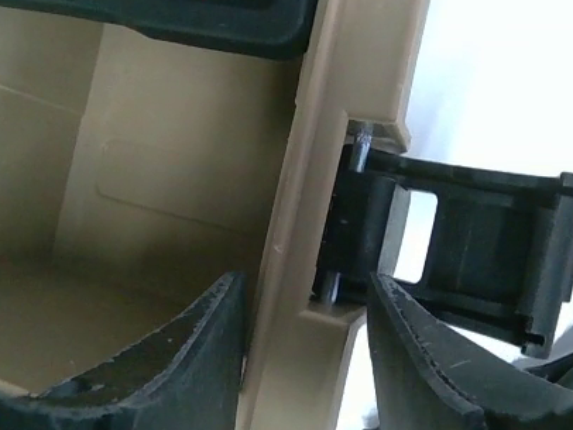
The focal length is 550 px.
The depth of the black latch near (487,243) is 0.15 m.
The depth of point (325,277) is 0.15 m.
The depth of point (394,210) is 0.16 m.
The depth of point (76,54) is 0.33 m.
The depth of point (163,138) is 0.34 m.
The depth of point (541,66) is 0.28 m.
